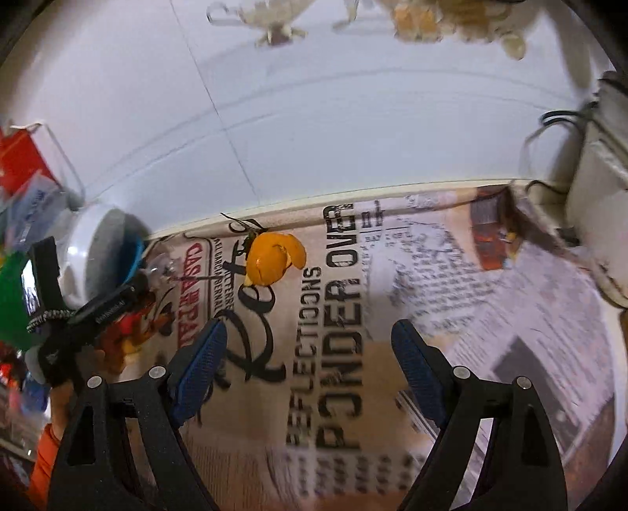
Depth of pixel (131, 119) from the viewer?
24.0cm.
What's the camera depth reading for pixel (279, 257)?
30.2cm.
How far is pixel (486, 140) from where the picture was taken?
23.8cm.
